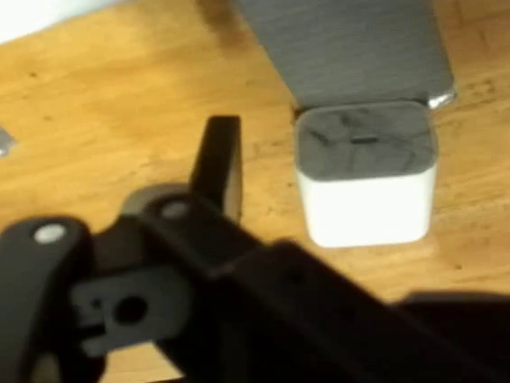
Operator: Please work out how wide the charging adaptor located at (366,182) is.
Robot: 40 millimetres
